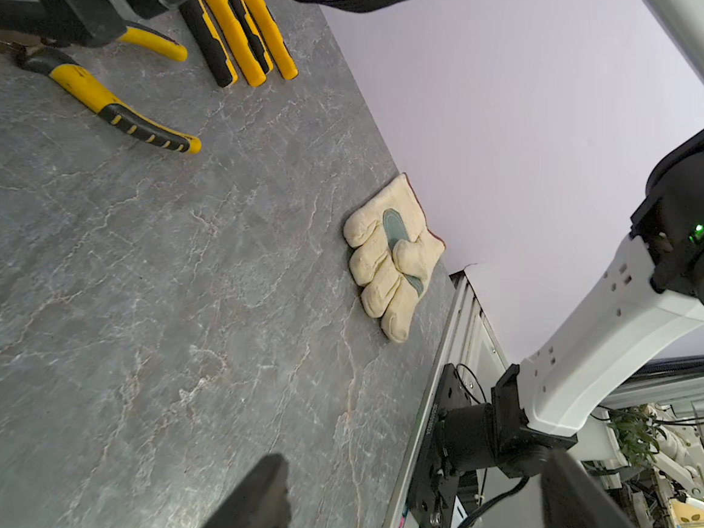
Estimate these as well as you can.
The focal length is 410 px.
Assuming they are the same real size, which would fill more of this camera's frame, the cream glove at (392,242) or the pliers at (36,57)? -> The pliers.
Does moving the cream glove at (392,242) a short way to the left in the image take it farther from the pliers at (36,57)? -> No.
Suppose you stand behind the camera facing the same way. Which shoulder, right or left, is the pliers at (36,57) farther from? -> Right.
